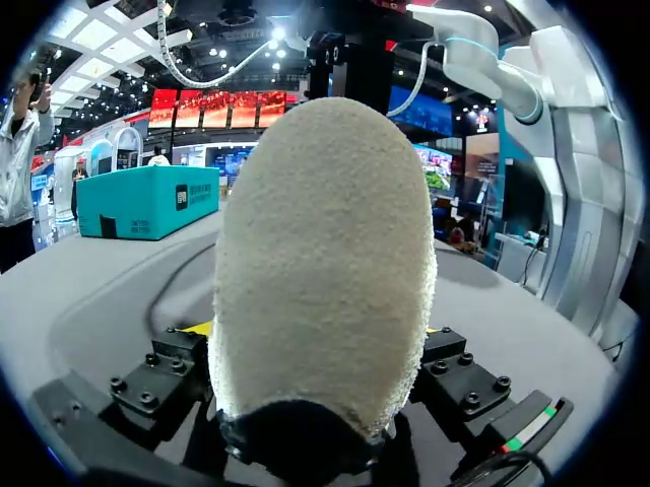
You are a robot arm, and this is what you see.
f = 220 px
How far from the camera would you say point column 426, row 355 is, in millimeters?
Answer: 64 mm
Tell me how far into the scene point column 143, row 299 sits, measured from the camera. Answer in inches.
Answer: 6.1 in
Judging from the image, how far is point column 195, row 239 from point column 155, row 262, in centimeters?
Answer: 11.2 cm
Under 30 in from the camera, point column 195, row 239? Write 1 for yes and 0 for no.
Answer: 1
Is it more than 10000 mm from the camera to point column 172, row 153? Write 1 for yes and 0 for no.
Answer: 0
